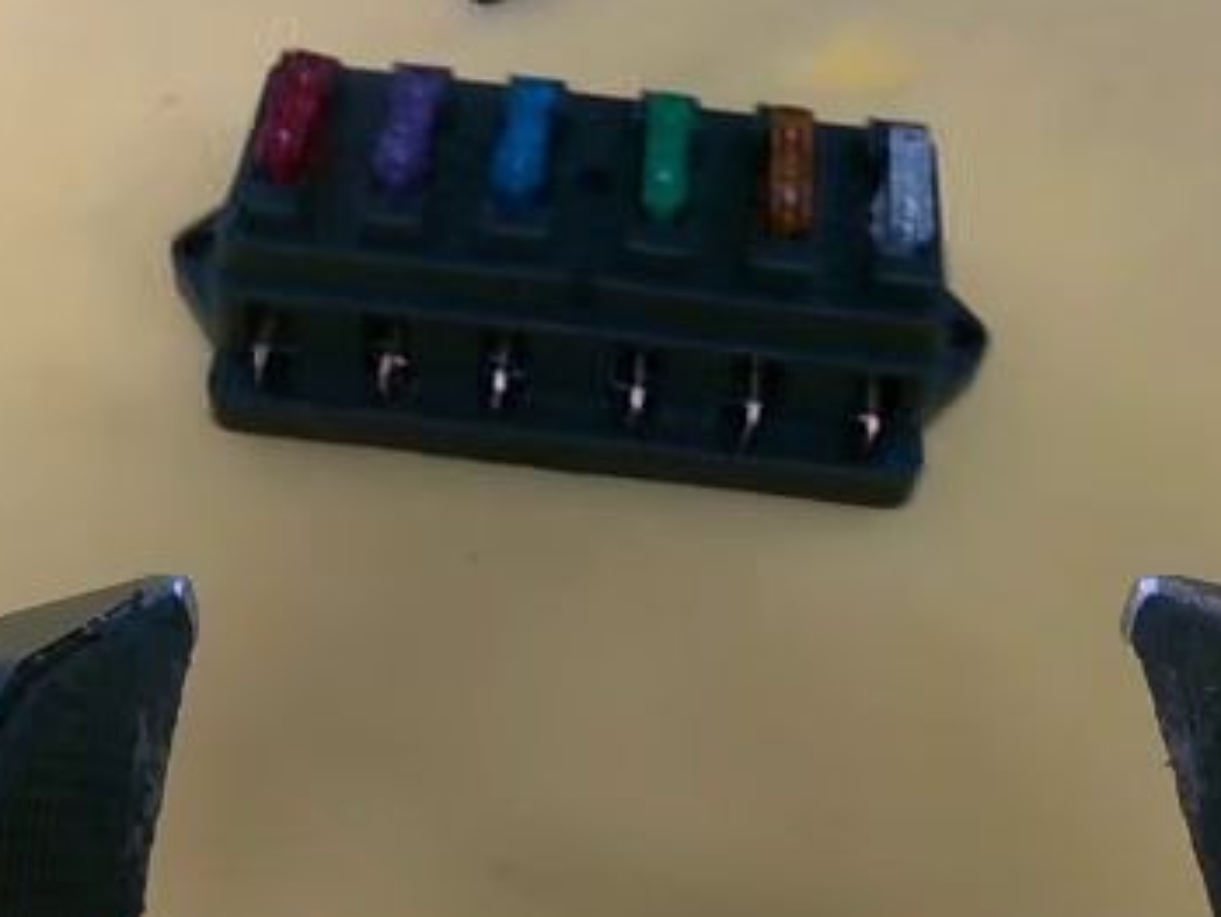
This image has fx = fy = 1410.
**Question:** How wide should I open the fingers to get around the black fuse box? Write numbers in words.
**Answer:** Fifty-two millimetres.

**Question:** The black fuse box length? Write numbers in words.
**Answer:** One hundred eighteen millimetres.

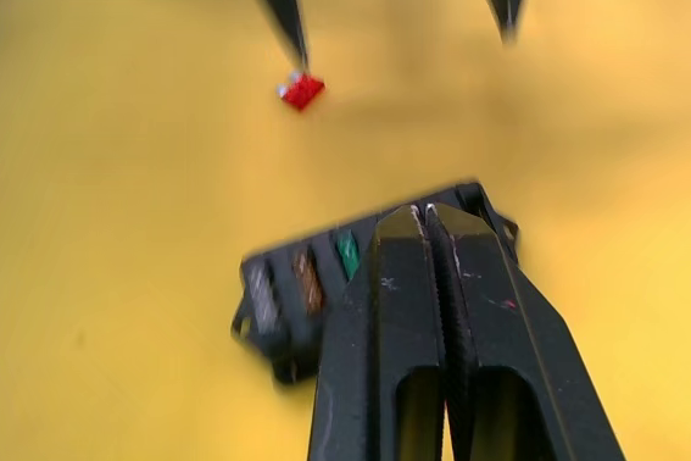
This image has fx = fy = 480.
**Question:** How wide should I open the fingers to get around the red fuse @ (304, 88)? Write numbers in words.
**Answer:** Seventeen millimetres.

